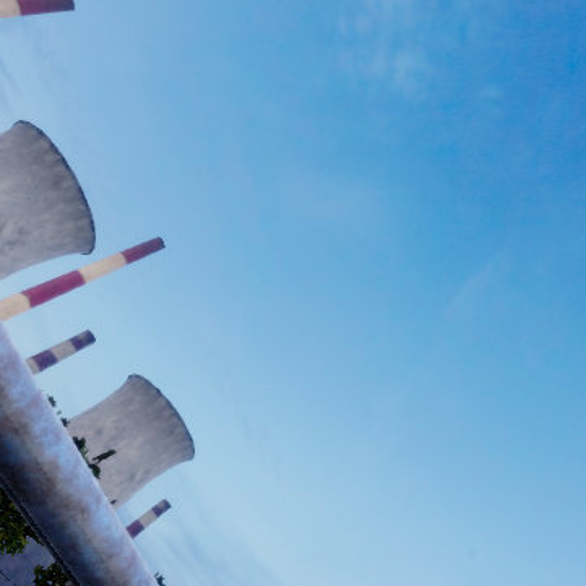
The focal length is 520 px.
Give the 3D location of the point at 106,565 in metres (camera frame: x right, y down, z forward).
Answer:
(-1.75, 2.67, 5.04)

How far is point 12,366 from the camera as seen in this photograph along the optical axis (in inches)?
172

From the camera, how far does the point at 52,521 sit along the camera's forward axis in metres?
4.74

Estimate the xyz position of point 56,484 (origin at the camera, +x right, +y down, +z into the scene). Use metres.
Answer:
(-1.99, 1.70, 4.64)

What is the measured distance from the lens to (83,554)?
4912mm

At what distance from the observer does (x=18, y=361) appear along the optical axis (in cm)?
445

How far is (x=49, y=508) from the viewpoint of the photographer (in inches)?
184

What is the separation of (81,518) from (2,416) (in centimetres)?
124

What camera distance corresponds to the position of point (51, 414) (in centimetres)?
466

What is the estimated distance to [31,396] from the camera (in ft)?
14.7

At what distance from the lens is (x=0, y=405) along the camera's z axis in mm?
4305

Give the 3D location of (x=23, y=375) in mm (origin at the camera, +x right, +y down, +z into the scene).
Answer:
(-2100, 715, 4460)

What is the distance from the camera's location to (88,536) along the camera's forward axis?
4885mm
